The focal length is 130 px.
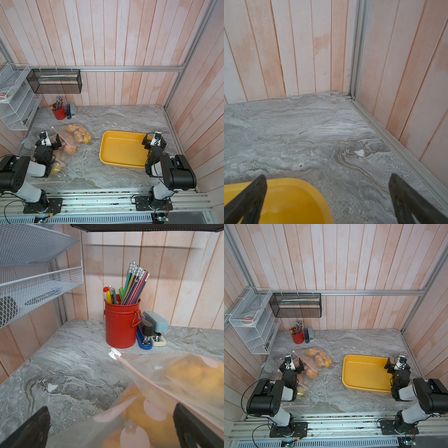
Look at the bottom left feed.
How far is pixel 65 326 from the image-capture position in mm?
449

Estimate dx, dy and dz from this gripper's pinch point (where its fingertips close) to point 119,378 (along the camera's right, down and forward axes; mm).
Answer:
(16, 30, 166)

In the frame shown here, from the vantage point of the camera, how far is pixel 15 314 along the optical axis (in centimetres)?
19.2

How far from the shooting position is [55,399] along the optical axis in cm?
22.2

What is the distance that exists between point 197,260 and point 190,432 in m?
0.438

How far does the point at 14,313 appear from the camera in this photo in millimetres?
190

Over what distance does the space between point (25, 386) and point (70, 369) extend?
89 mm

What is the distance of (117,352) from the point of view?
12.85 inches

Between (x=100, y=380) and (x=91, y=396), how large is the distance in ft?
0.117

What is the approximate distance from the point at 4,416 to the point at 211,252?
58.4 cm

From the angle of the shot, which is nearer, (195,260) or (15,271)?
(15,271)

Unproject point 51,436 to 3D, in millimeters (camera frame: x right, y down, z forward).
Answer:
(-86, 135, 176)

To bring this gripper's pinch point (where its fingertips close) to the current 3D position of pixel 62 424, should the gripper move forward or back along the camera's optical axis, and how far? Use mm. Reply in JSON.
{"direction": "forward", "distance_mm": 95}

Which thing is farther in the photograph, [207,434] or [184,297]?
[184,297]

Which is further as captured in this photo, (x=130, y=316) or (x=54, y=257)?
(x=54, y=257)

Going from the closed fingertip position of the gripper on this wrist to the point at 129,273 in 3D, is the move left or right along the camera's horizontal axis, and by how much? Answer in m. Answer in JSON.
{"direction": "right", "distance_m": 0.041}

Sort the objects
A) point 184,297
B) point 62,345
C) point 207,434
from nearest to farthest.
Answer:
point 207,434, point 62,345, point 184,297

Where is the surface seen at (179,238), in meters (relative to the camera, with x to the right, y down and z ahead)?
(0.184, -0.249, 0.348)

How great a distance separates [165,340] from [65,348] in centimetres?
27.8

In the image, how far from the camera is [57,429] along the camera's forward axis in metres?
0.183

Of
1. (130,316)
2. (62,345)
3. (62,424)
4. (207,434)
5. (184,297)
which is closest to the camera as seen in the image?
(207,434)

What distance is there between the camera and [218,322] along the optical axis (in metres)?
0.429

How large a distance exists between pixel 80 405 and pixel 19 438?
163 millimetres

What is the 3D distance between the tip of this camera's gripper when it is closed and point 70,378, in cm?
19.0

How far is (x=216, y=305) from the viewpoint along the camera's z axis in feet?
1.343

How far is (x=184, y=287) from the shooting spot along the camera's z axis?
0.402m

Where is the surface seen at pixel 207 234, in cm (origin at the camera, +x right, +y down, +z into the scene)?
(25.3, -25.0, 33.6)
